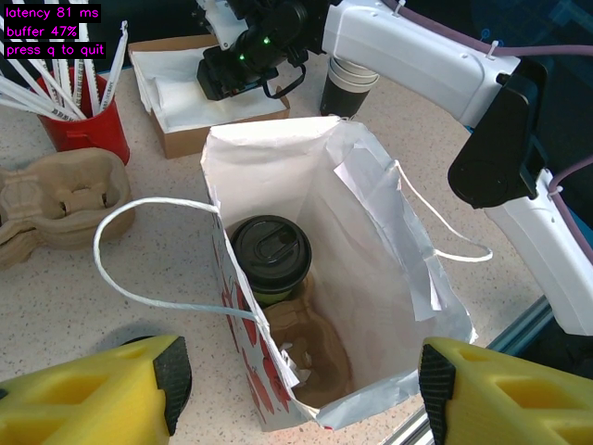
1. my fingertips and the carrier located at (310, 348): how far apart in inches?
Looks like 14 inches.
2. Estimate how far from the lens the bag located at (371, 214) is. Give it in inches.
Estimated at 12 inches.
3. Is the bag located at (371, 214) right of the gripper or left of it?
The bag located at (371, 214)? right.
